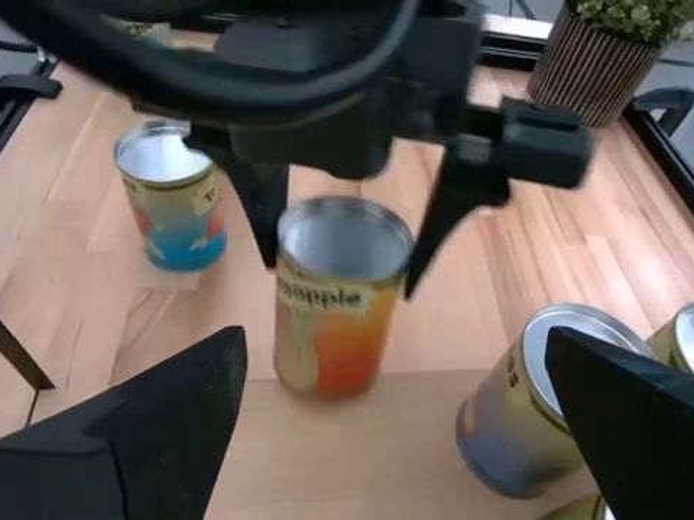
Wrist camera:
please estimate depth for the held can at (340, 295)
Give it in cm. It's roughly 22.0 cm from the lens.
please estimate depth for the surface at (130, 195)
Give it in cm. It's roughly 33.0 cm from the lens.
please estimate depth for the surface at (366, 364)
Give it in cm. It's roughly 26.3 cm from the lens.
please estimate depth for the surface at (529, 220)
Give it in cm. It's roughly 48.5 cm from the lens.
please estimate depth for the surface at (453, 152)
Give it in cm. It's roughly 18.1 cm from the lens.
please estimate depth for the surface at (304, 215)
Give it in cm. It's roughly 23.6 cm from the lens.
